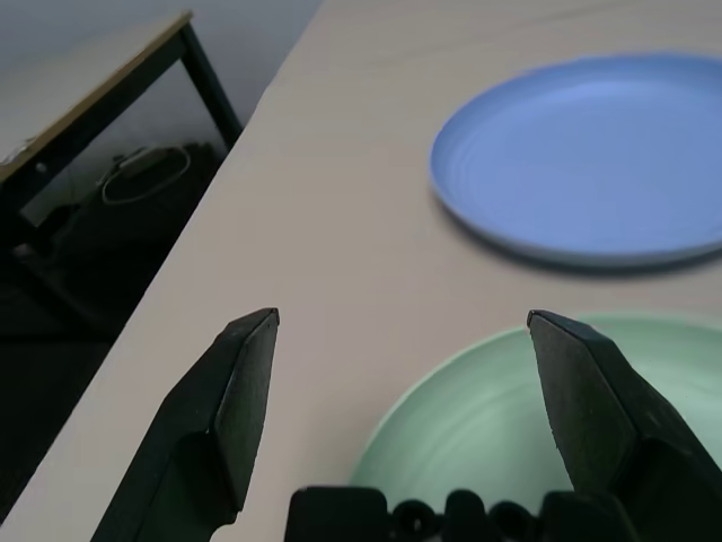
Which is farther from the spot the photo was taken from, pixel [712, 107] or pixel [6, 202]? -> pixel [6, 202]
Which is farther from the spot the photo was taken from, pixel [324, 513] or pixel [179, 268]? -> pixel [179, 268]
Which is farther from the spot the photo was taken from, pixel [373, 259] or pixel [243, 93]? -> pixel [243, 93]
how about pixel [689, 75], is it farther than 0.16 m from the camera -> yes
Please estimate how far pixel [324, 513] lies from pixel [6, 202]. Answer in metres. A rough figure will do. -> 0.82 m
